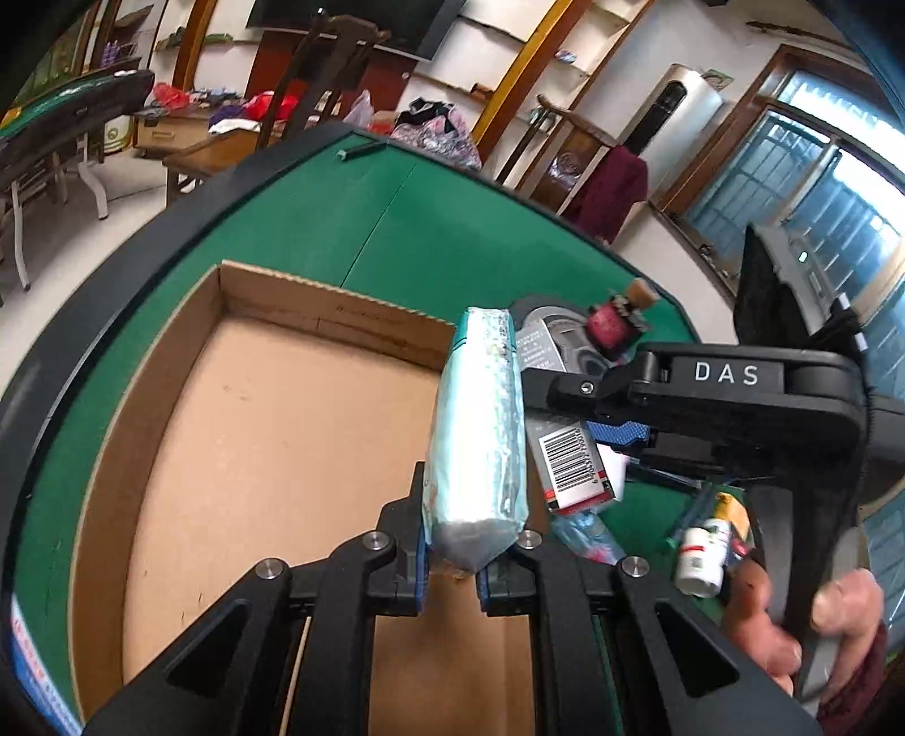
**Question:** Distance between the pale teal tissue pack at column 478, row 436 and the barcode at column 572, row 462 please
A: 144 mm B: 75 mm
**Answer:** B

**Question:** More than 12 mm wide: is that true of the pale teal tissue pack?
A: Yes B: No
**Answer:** A

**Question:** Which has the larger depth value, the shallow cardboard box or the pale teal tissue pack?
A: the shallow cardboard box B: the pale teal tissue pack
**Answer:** A

